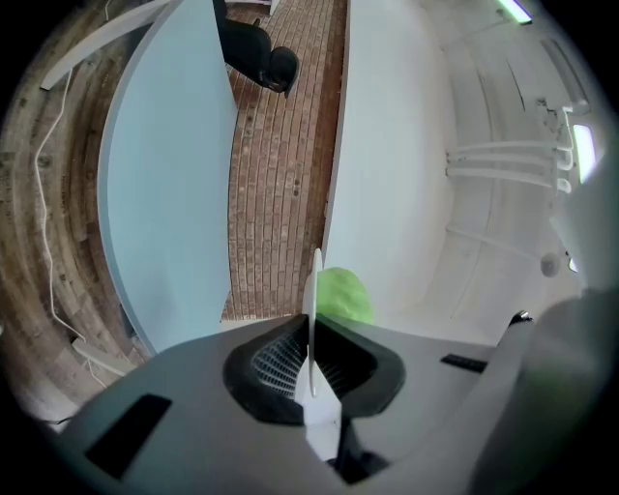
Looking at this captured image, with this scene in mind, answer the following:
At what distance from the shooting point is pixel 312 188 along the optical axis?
3.102ft

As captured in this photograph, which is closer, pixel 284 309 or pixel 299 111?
pixel 299 111

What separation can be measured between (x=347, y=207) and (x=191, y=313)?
96.7 centimetres

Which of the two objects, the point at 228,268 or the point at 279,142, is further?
the point at 228,268

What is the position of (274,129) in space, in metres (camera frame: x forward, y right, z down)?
(0.755, -0.218, -0.729)

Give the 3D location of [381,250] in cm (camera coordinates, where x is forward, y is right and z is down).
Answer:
(112.2, 59.5, 4.5)

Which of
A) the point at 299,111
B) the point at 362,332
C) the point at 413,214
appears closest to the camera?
the point at 362,332

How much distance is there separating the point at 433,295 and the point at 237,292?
2.249 m

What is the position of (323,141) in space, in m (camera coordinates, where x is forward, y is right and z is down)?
(0.862, 0.098, -0.706)

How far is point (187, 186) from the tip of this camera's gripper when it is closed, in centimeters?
50.7

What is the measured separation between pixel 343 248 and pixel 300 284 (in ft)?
1.484

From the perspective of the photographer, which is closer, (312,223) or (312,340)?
(312,340)

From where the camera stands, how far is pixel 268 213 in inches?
35.92

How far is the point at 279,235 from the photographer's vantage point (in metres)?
0.976

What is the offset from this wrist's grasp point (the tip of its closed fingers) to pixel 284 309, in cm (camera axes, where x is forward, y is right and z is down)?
(106.7, -21.6, 50.1)

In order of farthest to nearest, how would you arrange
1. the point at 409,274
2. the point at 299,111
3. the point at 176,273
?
the point at 409,274
the point at 299,111
the point at 176,273

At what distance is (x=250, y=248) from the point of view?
944 mm

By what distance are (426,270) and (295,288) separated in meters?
1.539

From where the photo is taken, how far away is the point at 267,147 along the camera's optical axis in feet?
2.566

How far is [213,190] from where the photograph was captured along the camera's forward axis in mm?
566

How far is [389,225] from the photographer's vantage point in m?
1.069

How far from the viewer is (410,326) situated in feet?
4.571

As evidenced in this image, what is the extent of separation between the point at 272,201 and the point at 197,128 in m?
0.599

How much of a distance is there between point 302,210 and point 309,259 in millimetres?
376

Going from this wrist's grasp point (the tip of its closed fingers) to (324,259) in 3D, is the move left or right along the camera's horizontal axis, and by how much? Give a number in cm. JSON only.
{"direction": "right", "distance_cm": 9.8}

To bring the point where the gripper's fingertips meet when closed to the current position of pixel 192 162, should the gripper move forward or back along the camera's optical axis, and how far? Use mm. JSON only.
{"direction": "forward", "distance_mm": 244}

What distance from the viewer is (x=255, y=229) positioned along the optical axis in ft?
3.012
